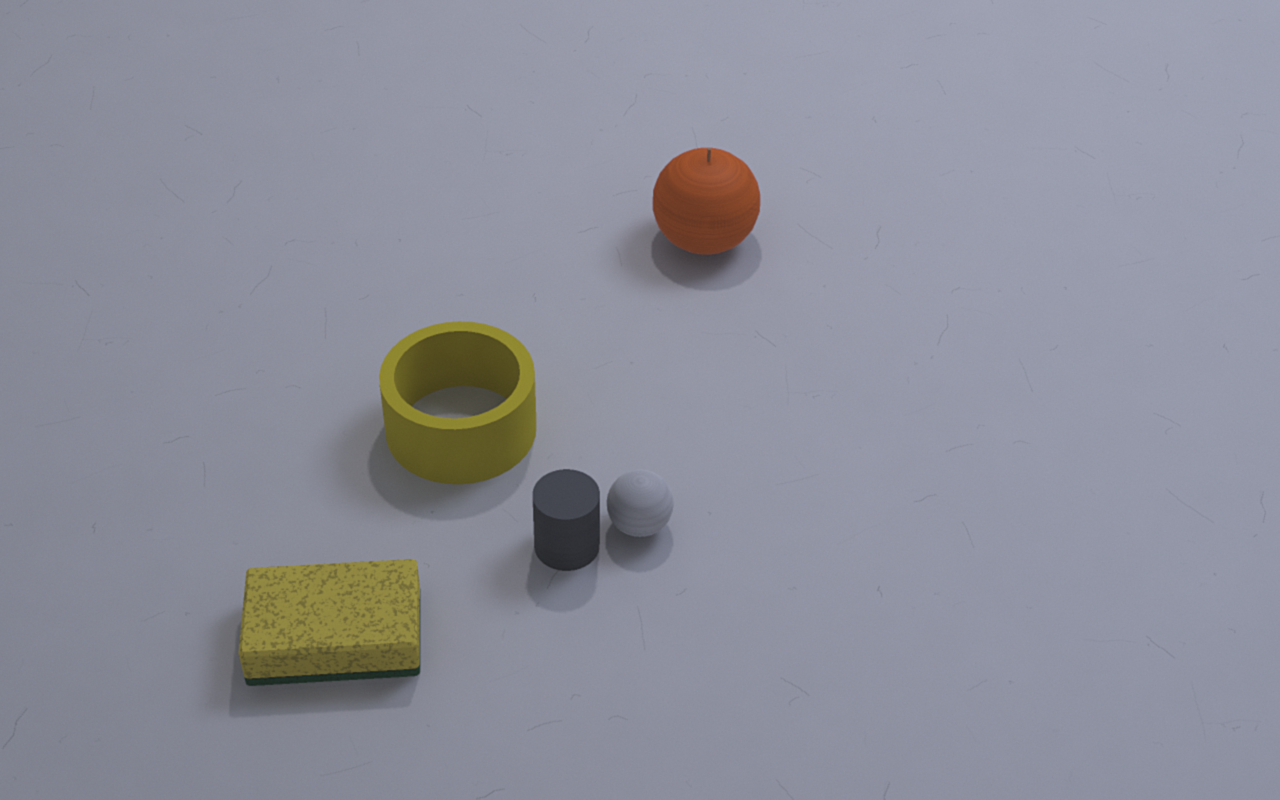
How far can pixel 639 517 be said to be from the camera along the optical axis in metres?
1.00

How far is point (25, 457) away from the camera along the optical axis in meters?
1.06

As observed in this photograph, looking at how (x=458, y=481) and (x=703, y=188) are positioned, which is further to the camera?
(x=703, y=188)

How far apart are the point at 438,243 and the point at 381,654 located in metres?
0.37

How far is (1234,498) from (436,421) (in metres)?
0.48

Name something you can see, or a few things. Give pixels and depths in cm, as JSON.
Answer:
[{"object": "ball", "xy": [640, 503], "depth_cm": 99.9}]

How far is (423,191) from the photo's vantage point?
4.111 ft

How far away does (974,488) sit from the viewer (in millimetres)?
1058

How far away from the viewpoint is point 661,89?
1.35m

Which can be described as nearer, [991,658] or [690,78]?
[991,658]

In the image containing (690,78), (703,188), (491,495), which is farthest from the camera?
(690,78)

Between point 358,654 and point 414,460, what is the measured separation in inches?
6.03

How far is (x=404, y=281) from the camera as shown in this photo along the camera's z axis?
3.882ft

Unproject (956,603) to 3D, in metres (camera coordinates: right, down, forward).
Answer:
(0.181, 0.116, 0.995)

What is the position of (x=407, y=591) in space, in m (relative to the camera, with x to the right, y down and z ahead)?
(-0.128, 0.105, 0.957)

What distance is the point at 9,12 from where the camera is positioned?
55.39 inches

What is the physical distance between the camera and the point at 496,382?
3.615 ft

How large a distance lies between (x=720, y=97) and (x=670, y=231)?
0.673 ft
